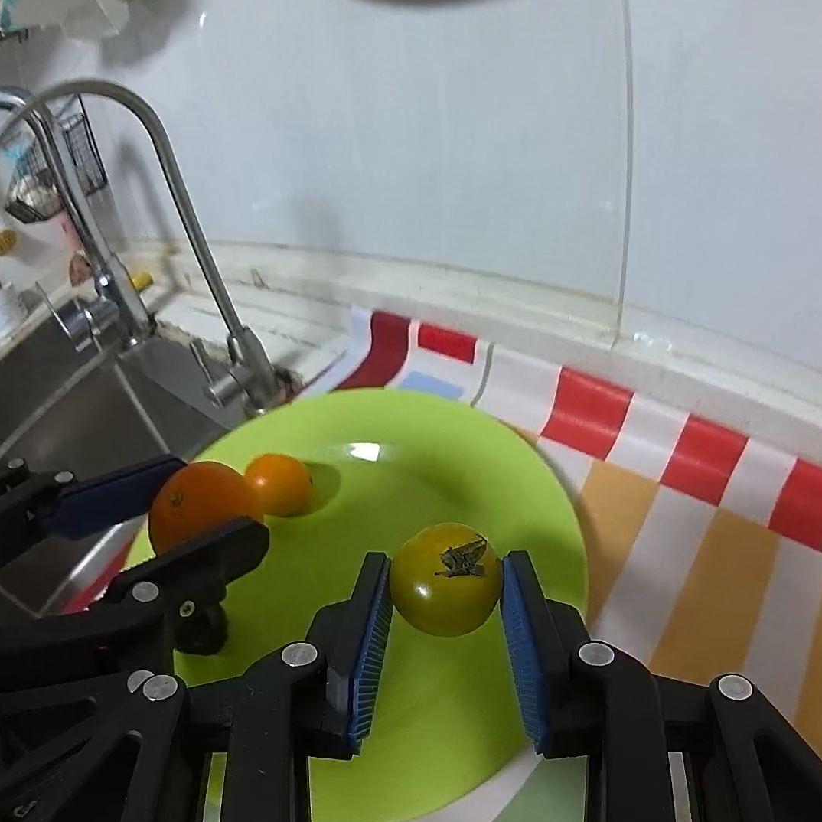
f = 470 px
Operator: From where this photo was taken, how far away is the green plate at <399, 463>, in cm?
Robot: Approximately 24.0 centimeters.
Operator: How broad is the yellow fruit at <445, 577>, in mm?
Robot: About 27 millimeters.
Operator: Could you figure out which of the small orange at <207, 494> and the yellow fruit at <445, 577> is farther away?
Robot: The small orange is more distant.
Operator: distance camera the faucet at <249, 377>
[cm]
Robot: The camera is 30.2 centimeters from the faucet at <249, 377>.
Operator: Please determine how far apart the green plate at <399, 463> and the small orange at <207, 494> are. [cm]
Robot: Somewhere around 11.4 centimeters.
